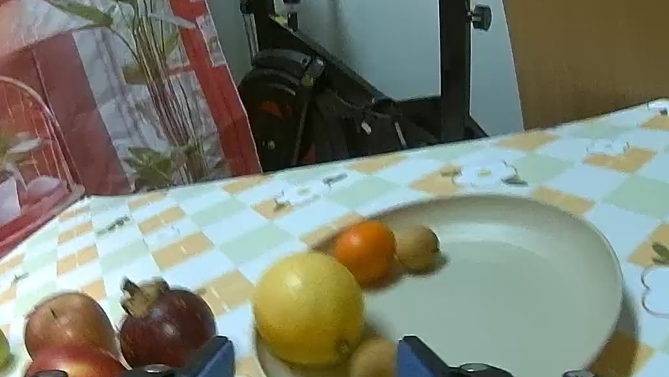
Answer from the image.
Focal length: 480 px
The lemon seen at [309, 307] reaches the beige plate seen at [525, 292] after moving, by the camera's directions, 115 millimetres right, 2 millimetres up and 18 millimetres forward.
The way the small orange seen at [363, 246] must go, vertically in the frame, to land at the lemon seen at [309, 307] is down.
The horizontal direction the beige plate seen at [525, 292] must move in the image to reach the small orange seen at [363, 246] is left.
